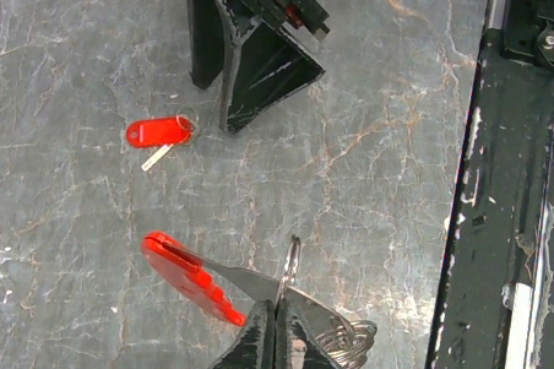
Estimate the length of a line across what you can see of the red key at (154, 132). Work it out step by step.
Physical size ≈ 5.1 cm
Edge pixels: (125, 136), (193, 128)
Apparent size = √((193 - 125)² + (136 - 128)²) = 68 px
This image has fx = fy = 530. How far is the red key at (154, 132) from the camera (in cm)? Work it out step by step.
Depth = focal length · physical size / apparent size = 530 · 5.1 / 68 = 39.8 cm
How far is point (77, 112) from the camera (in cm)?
40.2
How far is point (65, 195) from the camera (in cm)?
38.2
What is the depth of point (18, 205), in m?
0.379
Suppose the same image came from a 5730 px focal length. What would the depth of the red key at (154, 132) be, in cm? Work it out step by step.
Depth = focal length · physical size / apparent size = 5730 · 5.1 / 68 = 429.7 cm
